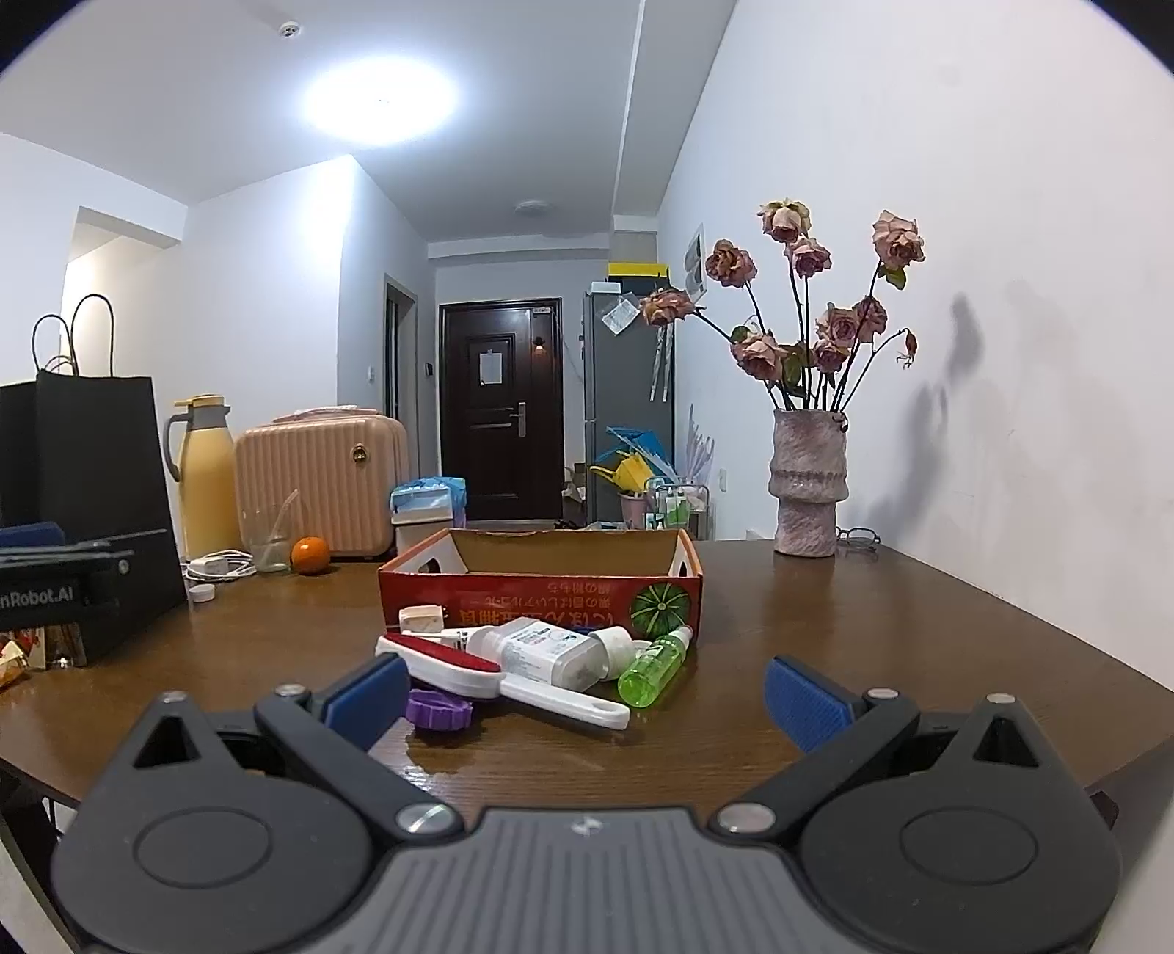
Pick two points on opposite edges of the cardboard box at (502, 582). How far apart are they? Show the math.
True size ~ 32.4 cm
Opposite edges: (379, 582), (701, 583)
Size in pixels = sqrt((701 - 379)**2 + (583 - 582)**2) = 322 px
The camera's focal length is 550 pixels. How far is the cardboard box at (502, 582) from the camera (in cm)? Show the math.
Depth = focal length * true size / size in pixels = 550 * 32.4 / 322 = 55.3 cm
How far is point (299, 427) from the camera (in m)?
0.80
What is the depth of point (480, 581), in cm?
52.4
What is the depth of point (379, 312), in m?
3.40
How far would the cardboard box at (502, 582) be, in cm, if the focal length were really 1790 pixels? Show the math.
Depth = focal length * true size / size in pixels = 1790 * 32.4 / 322 = 180.1 cm
